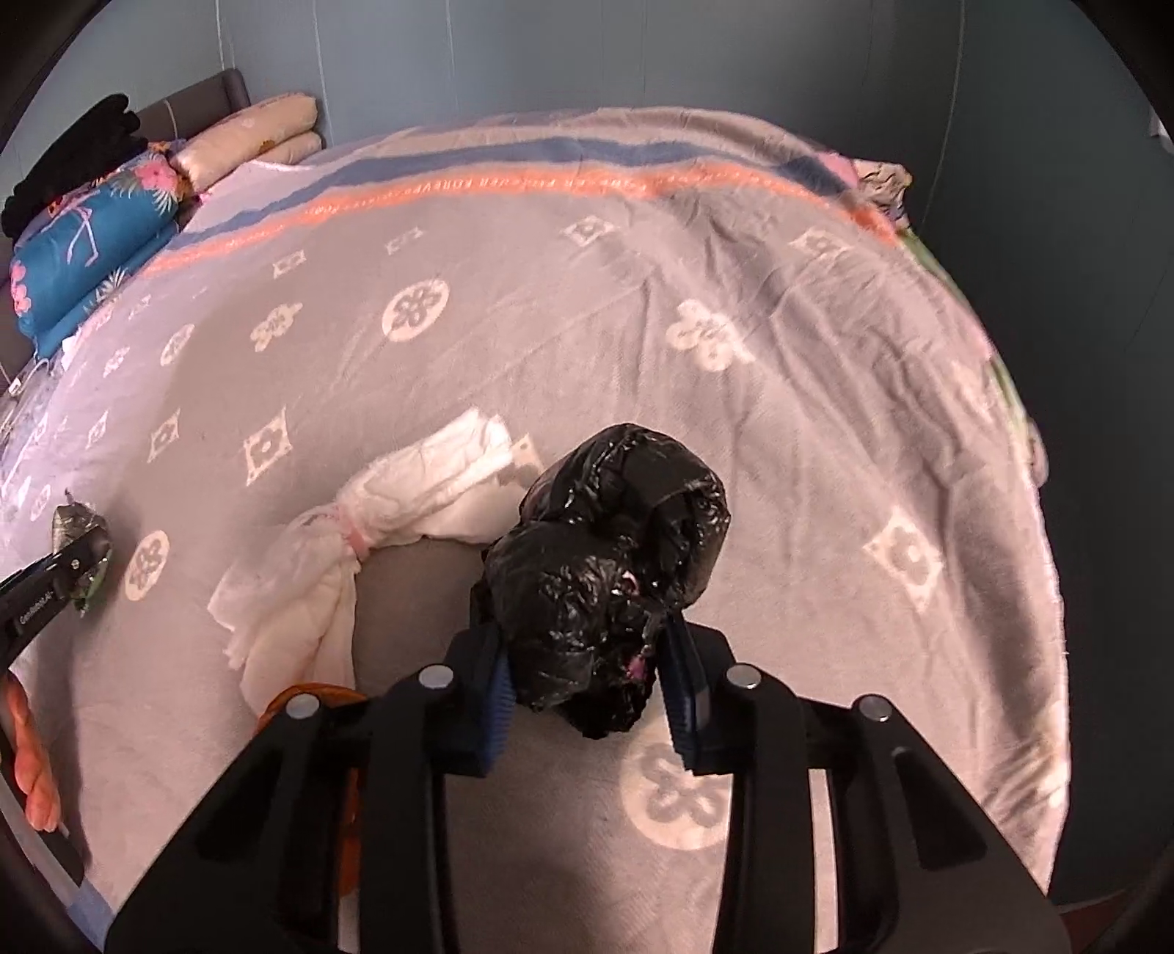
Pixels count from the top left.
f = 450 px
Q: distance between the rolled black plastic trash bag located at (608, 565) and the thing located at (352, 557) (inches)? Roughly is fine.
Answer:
The 3D distance between the rolled black plastic trash bag located at (608, 565) and the thing located at (352, 557) comes to 4 inches.
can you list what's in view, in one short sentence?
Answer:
there's a bed with a patterned grey cover, a black plastic bundle, a tied white bundle, some rolled-up bedding, a second gripper at the left and blue-grey walls.
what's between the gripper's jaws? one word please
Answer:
bag
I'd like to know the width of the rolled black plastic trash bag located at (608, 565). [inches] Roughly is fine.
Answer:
The breadth of the rolled black plastic trash bag located at (608, 565) is about 2 inches.
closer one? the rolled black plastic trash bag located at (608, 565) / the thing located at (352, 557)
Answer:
Of the rolled black plastic trash bag located at (608, 565) and the thing located at (352, 557), the lower depth value goes to the rolled black plastic trash bag.
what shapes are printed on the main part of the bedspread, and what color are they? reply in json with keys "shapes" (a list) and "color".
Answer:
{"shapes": ["flowers", "diamonds", "circles"], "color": "cream"}
